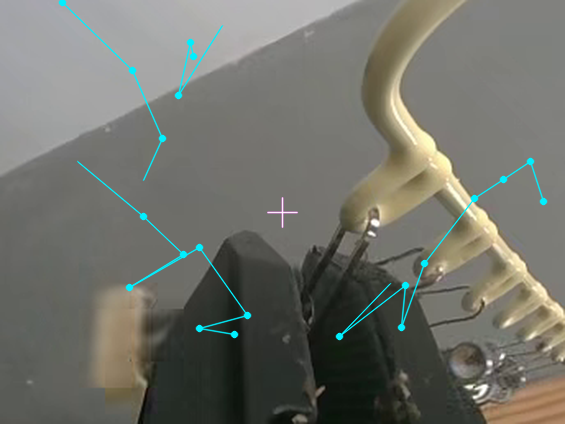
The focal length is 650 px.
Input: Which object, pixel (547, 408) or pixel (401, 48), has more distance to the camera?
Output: Pixel (547, 408).
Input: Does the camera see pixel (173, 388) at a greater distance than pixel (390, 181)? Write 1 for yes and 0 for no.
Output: 0
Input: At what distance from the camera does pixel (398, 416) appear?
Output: Approx. 6.5 centimeters.
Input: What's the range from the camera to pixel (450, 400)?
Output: Approx. 6.9 centimeters.
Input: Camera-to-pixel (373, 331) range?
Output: Approx. 7.5 centimeters.
